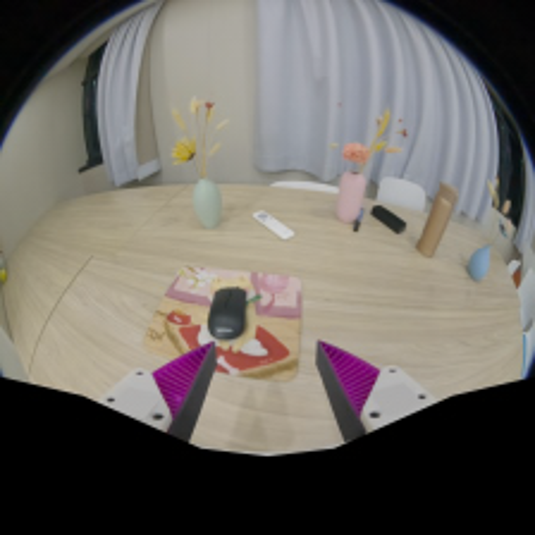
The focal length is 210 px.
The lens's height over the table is 29.8 cm.
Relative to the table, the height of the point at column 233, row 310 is 3.5 cm.
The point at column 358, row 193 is 10.2 cm above the table.
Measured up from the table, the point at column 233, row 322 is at 3.4 cm.
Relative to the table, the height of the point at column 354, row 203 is 6.9 cm.
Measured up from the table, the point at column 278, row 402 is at 0.0 cm.
